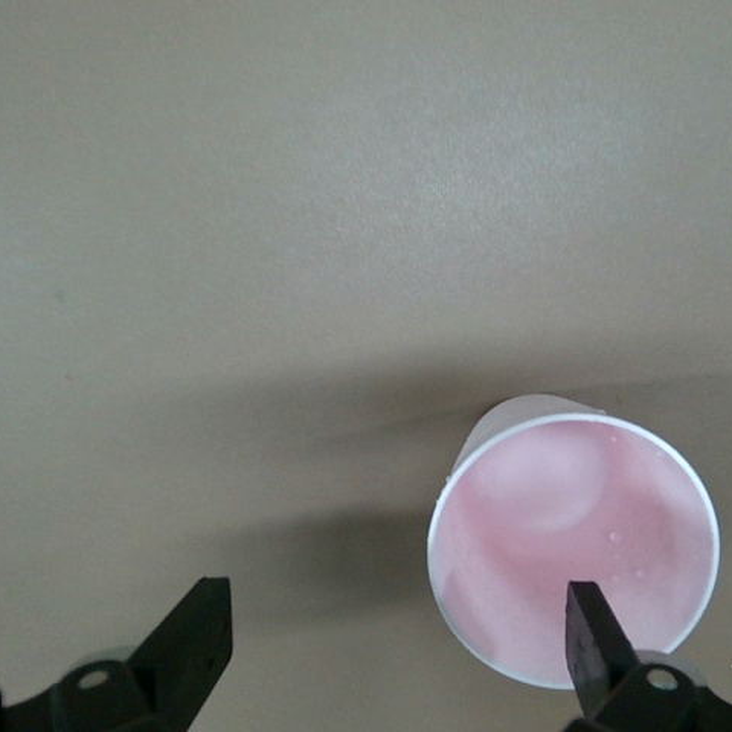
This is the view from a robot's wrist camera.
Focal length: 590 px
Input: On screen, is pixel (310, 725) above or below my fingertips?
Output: below
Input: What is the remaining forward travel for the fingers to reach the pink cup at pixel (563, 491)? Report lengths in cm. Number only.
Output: 6.6
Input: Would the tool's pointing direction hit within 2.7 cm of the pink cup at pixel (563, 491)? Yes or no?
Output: no
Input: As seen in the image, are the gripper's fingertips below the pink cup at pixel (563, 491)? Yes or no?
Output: yes
